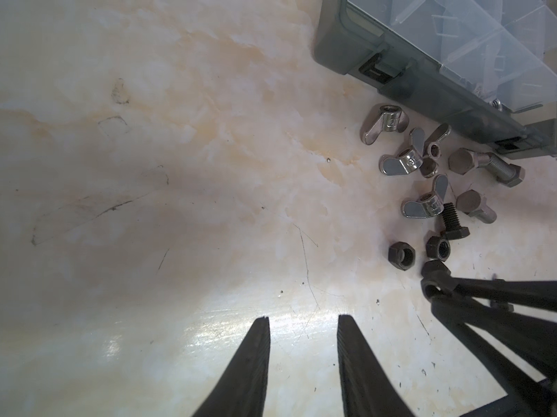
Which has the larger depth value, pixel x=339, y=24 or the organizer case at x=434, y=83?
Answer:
The organizer case at x=434, y=83
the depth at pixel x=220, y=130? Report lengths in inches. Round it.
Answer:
6 inches
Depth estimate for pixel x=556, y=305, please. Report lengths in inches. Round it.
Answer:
4 inches
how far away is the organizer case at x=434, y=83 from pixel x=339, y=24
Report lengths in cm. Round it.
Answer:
9 centimetres
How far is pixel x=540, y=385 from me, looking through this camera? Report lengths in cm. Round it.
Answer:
12 centimetres
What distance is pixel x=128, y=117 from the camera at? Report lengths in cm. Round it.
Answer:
14 centimetres
